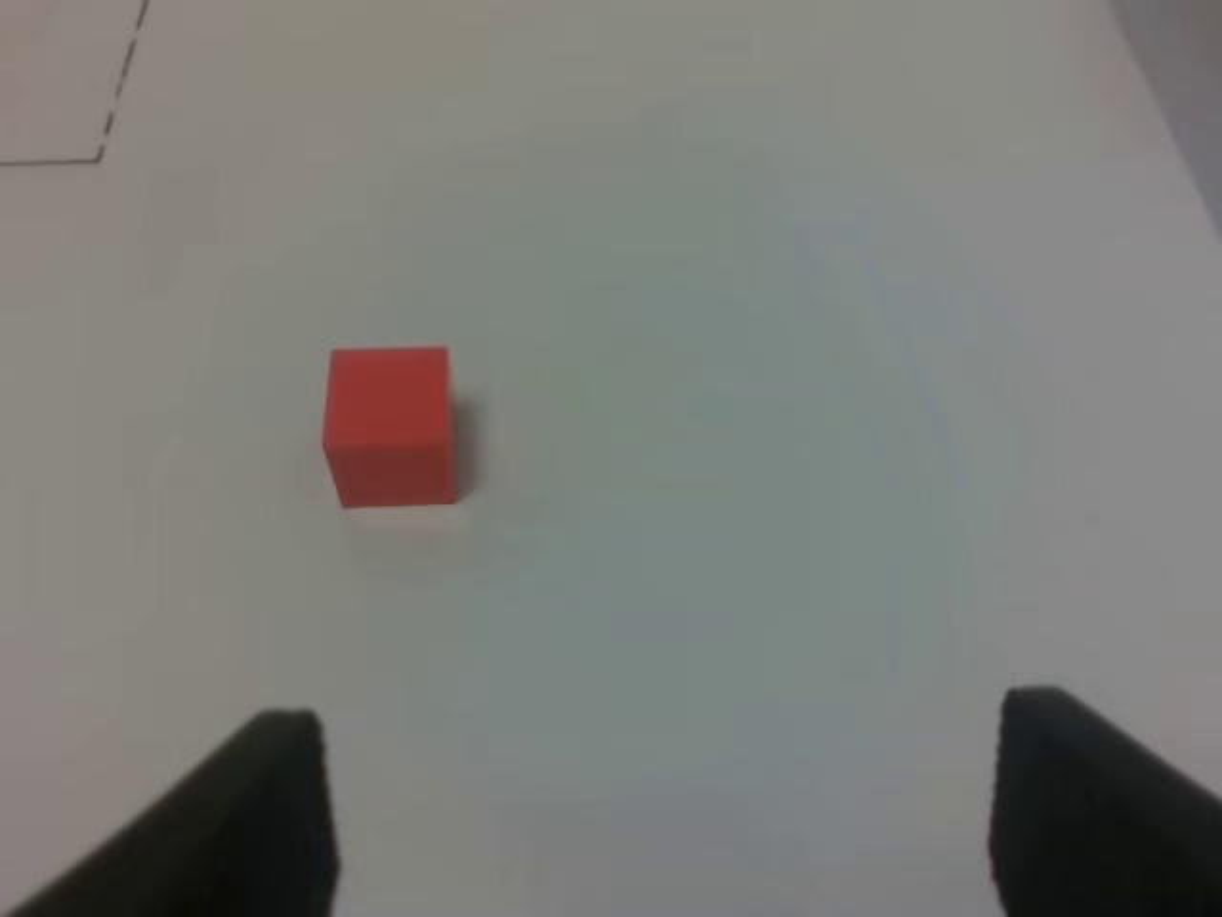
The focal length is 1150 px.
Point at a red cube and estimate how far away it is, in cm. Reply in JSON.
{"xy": [392, 426], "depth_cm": 38.1}
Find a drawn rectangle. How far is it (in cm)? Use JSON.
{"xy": [102, 157], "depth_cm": 51.7}
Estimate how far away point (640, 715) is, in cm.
36.0
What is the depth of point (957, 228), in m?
0.490
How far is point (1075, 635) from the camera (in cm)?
37.7
